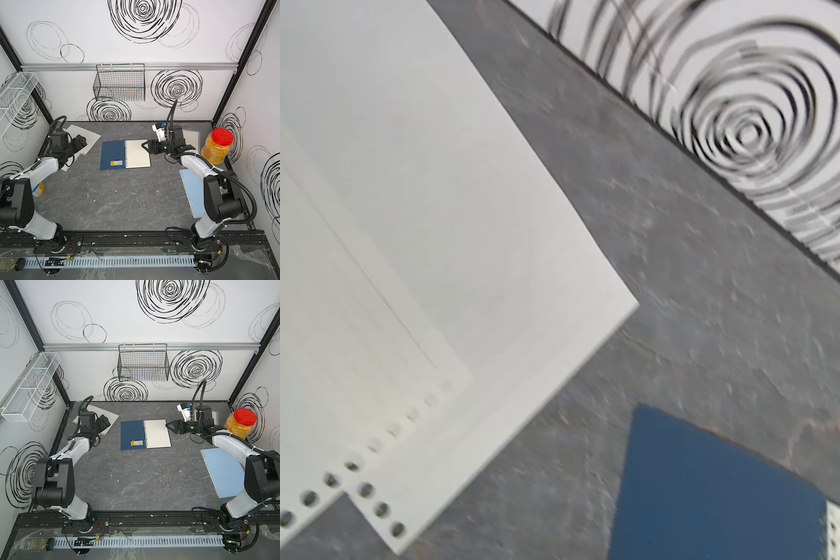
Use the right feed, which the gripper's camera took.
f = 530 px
Depth of the table at (684, 316) from the viewer in metres? Answer in JSON.
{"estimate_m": 0.325}
Can you measure the table at (684, 316) to the spot at (504, 290) in metres? Answer in JSON.
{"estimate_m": 0.121}
What depth does the camera see the spot at (320, 394) at in metres? Answer in JSON.
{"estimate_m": 0.209}
What's the length of the vector from the spot at (444, 320) to the spot at (560, 291) in metres? Answer in JSON.
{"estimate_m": 0.067}
What distance is the spot at (560, 291) from the camera at in metres? Answer in JSON.
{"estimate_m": 0.283}
What depth does the camera see the spot at (432, 68) at in metres? Answer in JSON.
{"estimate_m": 0.292}
How far from the camera would you say the spot at (444, 320) is in metres? Answer in JSON.
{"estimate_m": 0.245}
